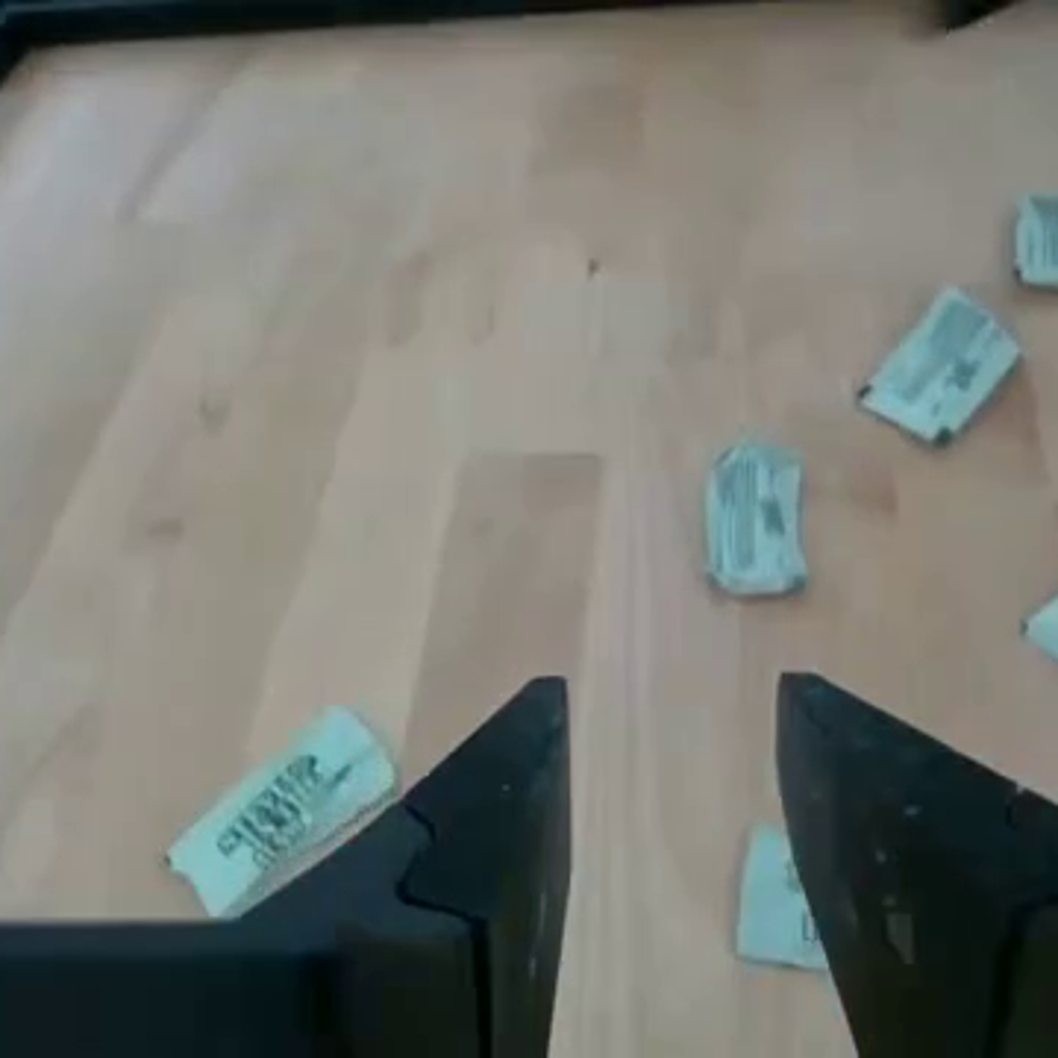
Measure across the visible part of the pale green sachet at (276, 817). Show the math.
True span ≈ 6.0 cm
Edge pixels: (193, 886), (375, 737)
Apparent span = sqrt((375 - 193)^2 + (886 - 737)^2) = 235 px
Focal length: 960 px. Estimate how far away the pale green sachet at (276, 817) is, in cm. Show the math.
Distance = focal length * true span / apparent span = 960 * 6.0 / 235 = 24.5 cm
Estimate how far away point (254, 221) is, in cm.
41.7
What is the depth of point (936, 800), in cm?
7.4
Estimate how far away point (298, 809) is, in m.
0.260
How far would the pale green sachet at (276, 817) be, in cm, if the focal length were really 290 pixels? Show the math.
Distance = focal length * true span / apparent span = 290 * 6.0 / 235 = 7.4 cm
